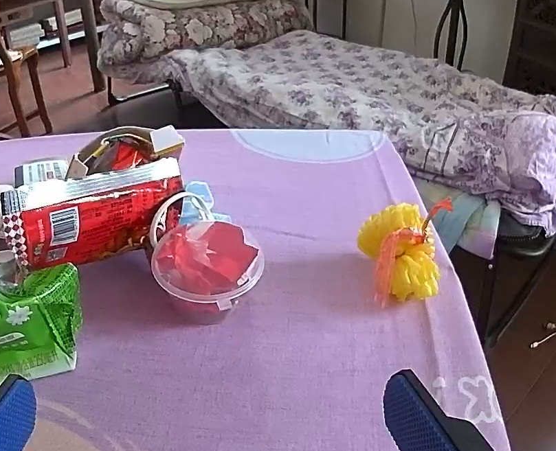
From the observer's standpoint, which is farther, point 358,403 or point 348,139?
point 348,139

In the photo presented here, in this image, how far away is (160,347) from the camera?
0.20 meters

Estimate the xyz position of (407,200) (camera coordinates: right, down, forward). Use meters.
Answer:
(0.102, -0.020, 0.321)

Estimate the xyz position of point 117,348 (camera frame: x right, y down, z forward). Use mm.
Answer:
(-81, 63, 198)

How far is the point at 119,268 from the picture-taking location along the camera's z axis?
0.25 meters

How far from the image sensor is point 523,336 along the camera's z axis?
0.84 metres

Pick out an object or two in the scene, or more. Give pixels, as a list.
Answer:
- yellow net (403, 257)
- lidded clear cup (205, 265)

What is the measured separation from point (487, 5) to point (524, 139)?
100.3 centimetres

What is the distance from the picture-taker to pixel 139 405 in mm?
173

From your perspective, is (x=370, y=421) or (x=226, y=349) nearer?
(x=370, y=421)

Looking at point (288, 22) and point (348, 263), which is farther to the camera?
point (288, 22)

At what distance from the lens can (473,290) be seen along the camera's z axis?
86.2cm

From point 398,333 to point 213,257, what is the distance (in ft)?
0.35

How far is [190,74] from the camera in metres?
1.19

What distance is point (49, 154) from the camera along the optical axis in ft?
1.23

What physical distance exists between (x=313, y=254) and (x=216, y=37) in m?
1.39

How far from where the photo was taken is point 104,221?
194 mm

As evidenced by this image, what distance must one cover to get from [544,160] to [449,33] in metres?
0.96
